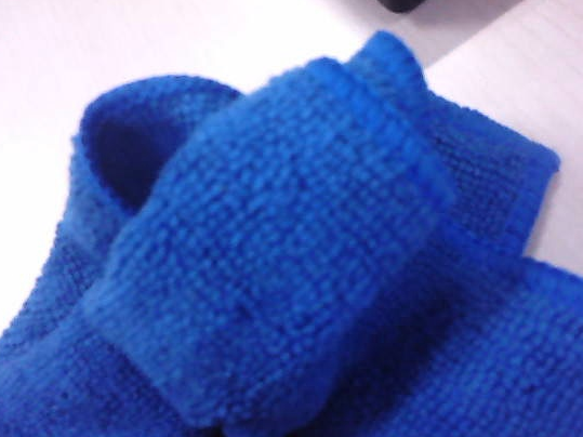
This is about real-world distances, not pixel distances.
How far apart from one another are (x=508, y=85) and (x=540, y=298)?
0.052m

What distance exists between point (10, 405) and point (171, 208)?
0.054 metres

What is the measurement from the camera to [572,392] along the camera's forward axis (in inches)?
3.29

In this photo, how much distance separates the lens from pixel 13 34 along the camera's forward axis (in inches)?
6.61

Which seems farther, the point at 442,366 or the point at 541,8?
the point at 541,8

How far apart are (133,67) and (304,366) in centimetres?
11.4

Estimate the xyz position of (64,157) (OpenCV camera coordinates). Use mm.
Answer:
(-67, -18, 148)

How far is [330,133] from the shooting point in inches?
2.56

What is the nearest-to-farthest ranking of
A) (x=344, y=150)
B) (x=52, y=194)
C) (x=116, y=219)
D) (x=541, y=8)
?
(x=344, y=150), (x=116, y=219), (x=541, y=8), (x=52, y=194)

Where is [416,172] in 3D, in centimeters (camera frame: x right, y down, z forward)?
(1.7, -0.6, 6.7)

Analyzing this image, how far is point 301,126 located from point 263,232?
1.5 centimetres

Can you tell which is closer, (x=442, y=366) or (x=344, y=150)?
(x=344, y=150)

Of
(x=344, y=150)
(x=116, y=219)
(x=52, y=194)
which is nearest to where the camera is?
(x=344, y=150)

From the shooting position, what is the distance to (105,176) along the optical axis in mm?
87

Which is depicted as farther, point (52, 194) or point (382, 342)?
point (52, 194)

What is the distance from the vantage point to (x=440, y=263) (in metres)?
0.095

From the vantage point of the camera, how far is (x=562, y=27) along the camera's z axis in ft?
0.381

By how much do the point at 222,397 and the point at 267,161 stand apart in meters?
0.036

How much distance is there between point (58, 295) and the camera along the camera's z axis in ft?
0.333

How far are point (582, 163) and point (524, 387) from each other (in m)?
0.052

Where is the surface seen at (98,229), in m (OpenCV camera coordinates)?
(-0.034, 0.002, 0.089)

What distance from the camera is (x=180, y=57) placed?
14.6cm

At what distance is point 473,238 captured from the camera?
0.098m
